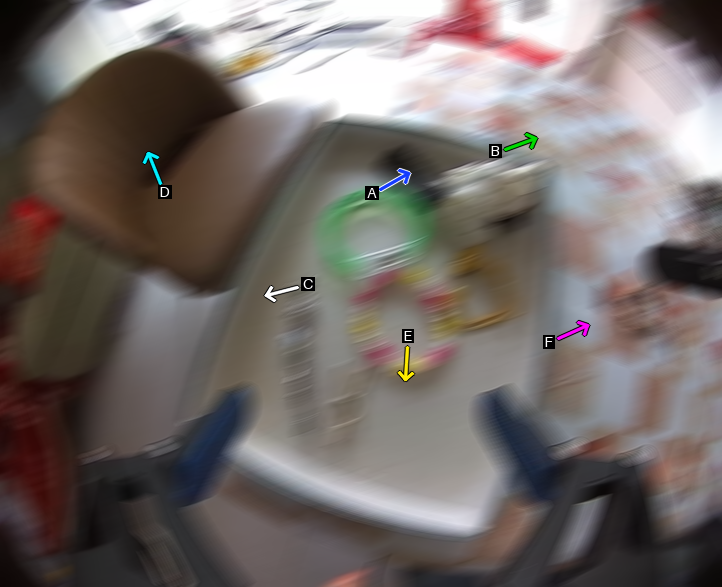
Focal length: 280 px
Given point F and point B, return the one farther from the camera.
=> point B
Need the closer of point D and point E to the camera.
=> point E
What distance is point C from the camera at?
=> 21.1 cm
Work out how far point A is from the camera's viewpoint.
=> 21.9 cm
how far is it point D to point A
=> 73.0 cm
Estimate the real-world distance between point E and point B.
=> 32.1 cm
